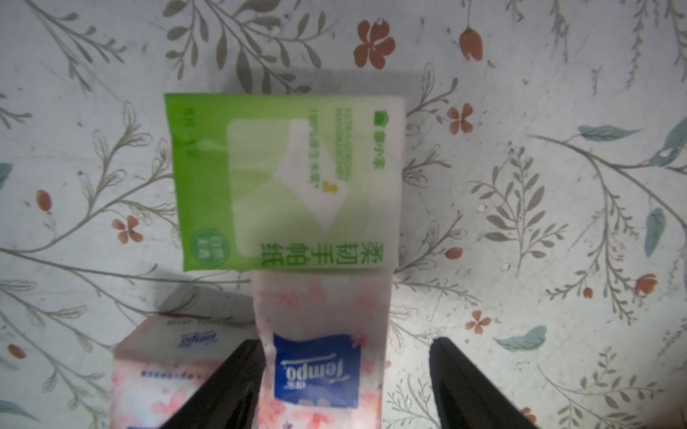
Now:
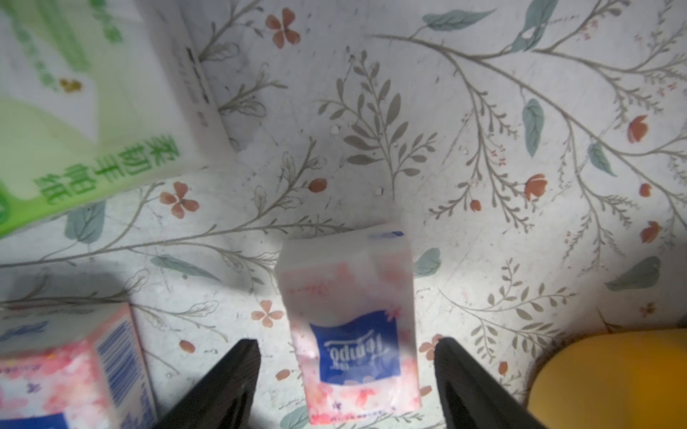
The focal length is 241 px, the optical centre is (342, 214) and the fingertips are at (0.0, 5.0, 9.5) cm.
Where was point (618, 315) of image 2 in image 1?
out of view
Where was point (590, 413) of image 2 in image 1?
out of view
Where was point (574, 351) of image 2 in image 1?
out of view
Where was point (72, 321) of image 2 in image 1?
[232, 333]
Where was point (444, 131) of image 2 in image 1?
[575, 223]
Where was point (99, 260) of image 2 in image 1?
[243, 288]
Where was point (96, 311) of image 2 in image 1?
[245, 328]
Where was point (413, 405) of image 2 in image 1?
out of view
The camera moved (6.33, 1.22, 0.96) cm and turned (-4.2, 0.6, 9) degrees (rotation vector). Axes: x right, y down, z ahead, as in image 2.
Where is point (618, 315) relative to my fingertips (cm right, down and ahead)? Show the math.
Match in image 1: out of view, so can't triangulate
Depth by eye ≈ 14.3 cm
Right of the camera ≈ 16.5 cm
Down from the camera ≈ 5.6 cm
From the fingertips = (right, down, depth) - fingertips = (16.5, 5.6, 14.3) - (0.0, 5.0, 9.5) = (16.5, 0.6, 4.8) cm
Between the fingers? no
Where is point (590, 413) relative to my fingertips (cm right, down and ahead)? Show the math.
Match in image 1: out of view, so can't triangulate
Depth by eye ≈ 11.4 cm
Right of the camera ≈ 11.8 cm
Down from the camera ≈ 8.9 cm
From the fingertips = (right, down, depth) - fingertips = (11.8, 8.9, 11.4) - (0.0, 5.0, 9.5) = (11.8, 3.9, 1.9) cm
Between the fingers? no
